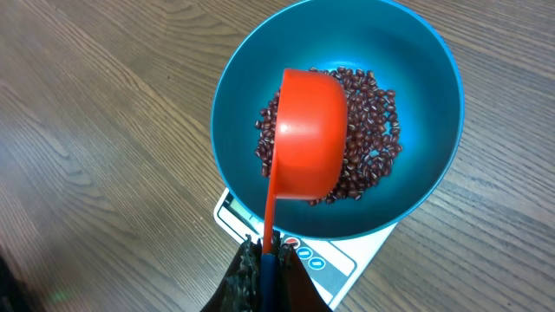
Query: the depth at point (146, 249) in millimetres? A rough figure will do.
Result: 348
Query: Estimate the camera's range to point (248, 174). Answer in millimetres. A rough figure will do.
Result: 227
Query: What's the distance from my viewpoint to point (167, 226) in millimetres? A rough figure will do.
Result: 341
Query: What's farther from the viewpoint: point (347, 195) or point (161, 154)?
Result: point (161, 154)
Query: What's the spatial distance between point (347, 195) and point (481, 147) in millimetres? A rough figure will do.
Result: 124
